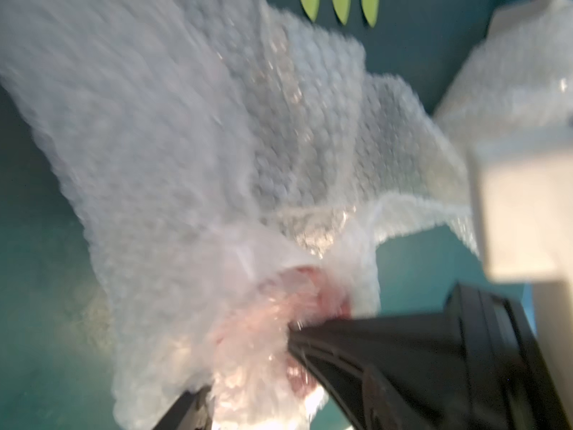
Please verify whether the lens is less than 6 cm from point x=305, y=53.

No.

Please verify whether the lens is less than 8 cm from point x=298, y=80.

No.

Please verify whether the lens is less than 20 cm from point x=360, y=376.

Yes.

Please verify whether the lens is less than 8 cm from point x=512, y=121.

No.

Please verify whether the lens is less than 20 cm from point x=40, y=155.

Yes.

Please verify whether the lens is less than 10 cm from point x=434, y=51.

No.

